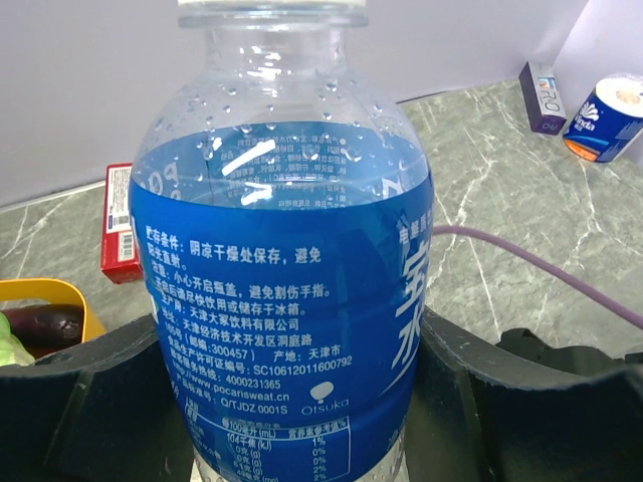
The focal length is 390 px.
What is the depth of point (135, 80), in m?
0.54
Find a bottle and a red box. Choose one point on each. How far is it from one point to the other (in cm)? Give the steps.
Bottle: pixel (282, 188), depth ≈ 6.4 cm
Red box: pixel (119, 256), depth ≈ 50.6 cm
Offset across the image ≈ 25.5 cm
Depth offset = 50.6 − 6.4 = 44.2 cm
Straight-line distance = √(offset across the image² + depth offset²) = √(25.5² + 44.2²) = 51.0 cm
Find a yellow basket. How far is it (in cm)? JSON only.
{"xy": [56, 291], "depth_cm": 40.6}
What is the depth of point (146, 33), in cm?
50.2
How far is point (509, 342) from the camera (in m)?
0.23
